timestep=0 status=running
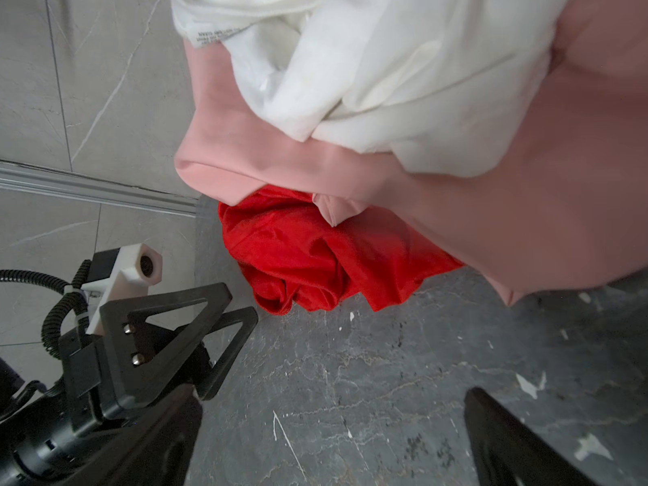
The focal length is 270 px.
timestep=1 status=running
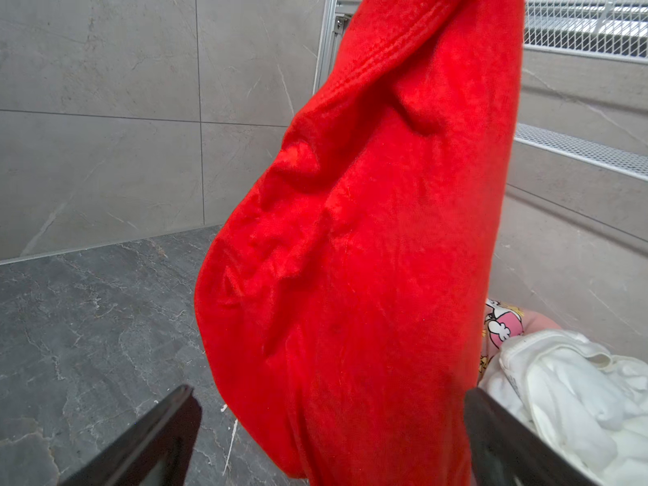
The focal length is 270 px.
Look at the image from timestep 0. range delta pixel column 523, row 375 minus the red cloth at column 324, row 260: -71 millimetres
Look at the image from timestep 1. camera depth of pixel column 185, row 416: 88 millimetres
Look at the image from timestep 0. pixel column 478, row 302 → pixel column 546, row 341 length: 30 millimetres
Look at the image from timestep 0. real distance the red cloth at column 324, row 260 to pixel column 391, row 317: 56 millimetres
